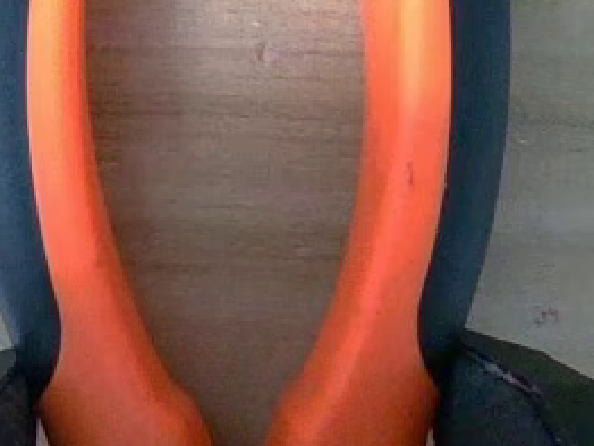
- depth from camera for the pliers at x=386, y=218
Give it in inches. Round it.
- 3 in
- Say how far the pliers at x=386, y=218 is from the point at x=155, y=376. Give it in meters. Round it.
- 0.03 m
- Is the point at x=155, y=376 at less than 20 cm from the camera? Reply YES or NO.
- YES
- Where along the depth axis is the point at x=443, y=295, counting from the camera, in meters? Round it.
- 0.09 m
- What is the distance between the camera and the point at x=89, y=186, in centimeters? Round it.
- 8 cm
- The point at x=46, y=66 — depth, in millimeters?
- 81 mm
